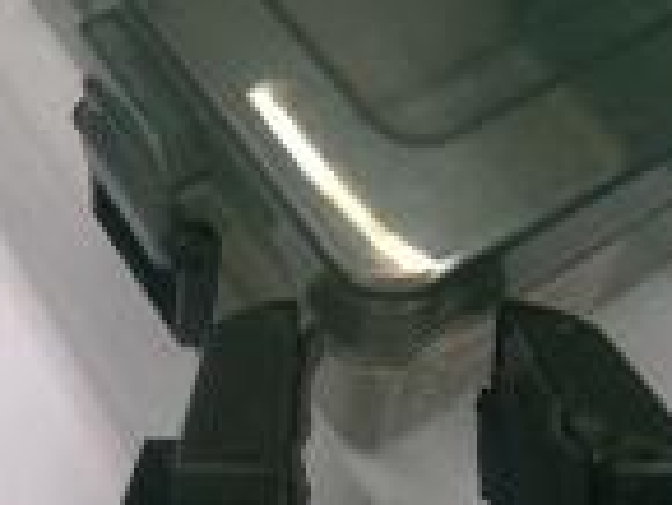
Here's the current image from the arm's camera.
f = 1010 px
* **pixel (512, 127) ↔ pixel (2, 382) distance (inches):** 3
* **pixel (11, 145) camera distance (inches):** 6
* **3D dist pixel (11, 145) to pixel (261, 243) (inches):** 3
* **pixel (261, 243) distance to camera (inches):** 4
